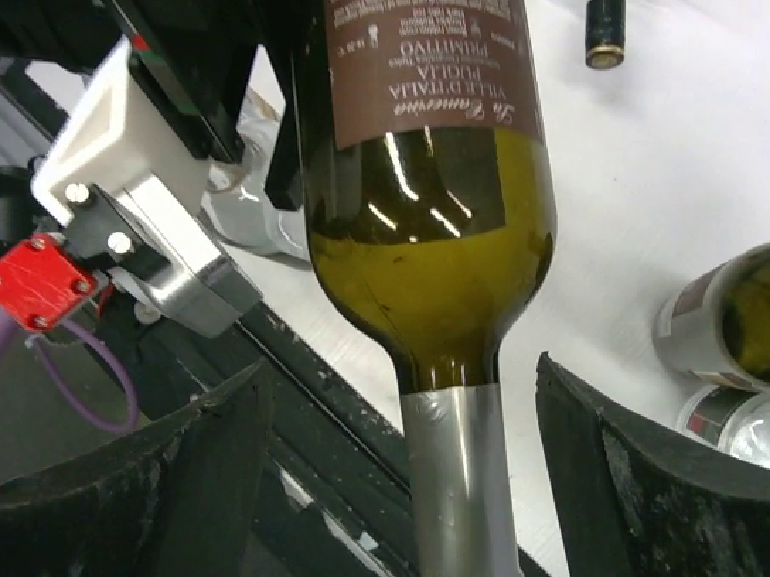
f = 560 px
> fingers to the label at pixel (426,30) how far
I need it in m. Roughly is fine.
0.09
> what's the forward distance to the bottle at pixel (432,221) from the fingertips along the gripper's pointing direction
I need it in m. Roughly is fine.
0.02
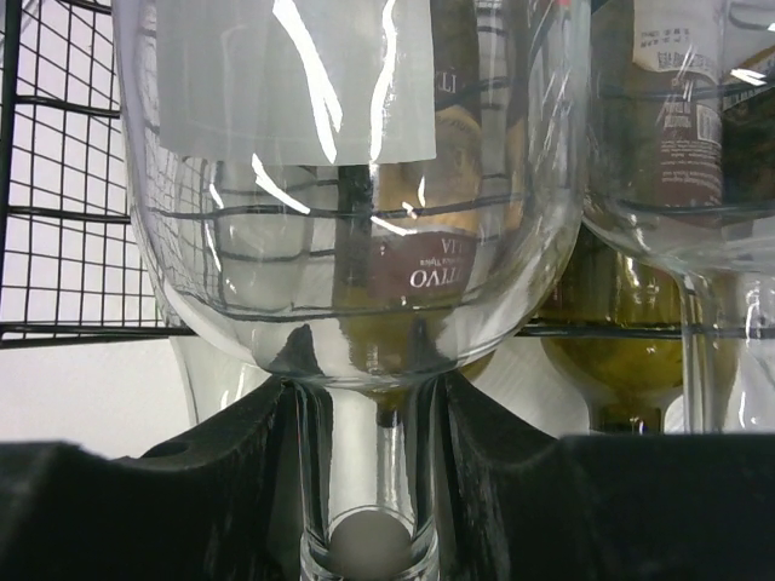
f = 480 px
> fingers to the bottle at pixel (627,380) how far
I need it in m. Roughly is fine.
0.11
